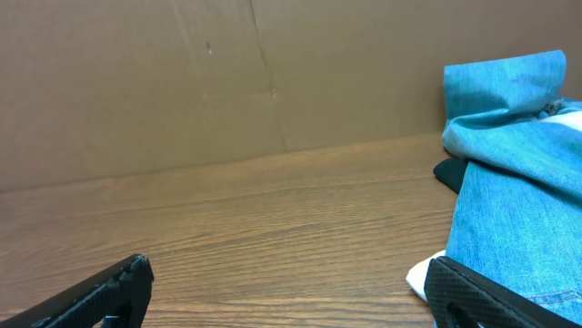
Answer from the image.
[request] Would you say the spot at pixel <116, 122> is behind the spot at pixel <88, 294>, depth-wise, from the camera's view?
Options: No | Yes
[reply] Yes
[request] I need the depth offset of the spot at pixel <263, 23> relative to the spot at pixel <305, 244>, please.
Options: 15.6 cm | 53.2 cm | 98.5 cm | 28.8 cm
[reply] 15.6 cm
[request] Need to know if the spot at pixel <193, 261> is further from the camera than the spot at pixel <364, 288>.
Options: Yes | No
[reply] Yes
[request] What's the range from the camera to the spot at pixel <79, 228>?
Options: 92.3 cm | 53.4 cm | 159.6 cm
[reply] 53.4 cm
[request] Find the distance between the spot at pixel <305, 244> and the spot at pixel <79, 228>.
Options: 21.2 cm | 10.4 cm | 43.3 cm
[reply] 43.3 cm
